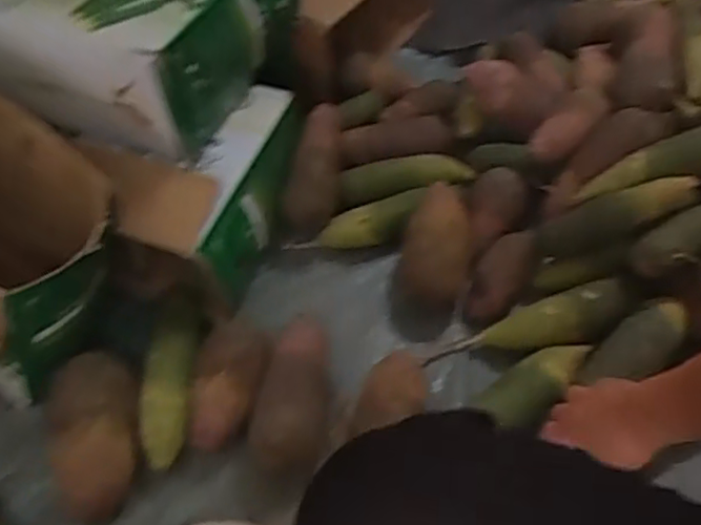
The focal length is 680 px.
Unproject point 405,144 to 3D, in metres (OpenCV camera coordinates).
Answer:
(0.078, -0.168, 0.960)

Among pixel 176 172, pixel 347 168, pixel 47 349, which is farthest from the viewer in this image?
pixel 347 168

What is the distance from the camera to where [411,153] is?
945 mm

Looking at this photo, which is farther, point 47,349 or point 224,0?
point 224,0

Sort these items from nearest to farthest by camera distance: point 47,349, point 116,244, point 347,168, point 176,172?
point 47,349, point 176,172, point 116,244, point 347,168

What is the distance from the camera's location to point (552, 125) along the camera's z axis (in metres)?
0.841

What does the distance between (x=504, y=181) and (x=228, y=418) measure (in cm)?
44.4

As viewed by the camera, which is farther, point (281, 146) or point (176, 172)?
point (281, 146)

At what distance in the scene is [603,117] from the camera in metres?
0.863

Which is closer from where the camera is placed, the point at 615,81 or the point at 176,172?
the point at 176,172

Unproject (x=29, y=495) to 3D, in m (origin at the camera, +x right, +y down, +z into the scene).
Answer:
(-0.338, 0.245, 0.714)

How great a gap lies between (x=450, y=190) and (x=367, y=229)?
0.118m

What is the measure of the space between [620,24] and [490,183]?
0.376 m

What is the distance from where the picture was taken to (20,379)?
0.694 meters

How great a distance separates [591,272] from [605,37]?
43.2cm

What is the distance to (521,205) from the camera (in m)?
0.864

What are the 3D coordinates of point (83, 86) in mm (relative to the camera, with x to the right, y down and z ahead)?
(-283, -187, 717)

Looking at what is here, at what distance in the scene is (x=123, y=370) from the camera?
2.375 feet

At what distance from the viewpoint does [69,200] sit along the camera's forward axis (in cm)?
70.8

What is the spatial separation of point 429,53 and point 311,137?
389 mm

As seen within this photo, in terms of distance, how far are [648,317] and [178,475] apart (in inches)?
20.46

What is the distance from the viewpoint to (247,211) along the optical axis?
30.94 inches

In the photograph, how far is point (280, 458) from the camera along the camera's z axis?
0.648 metres
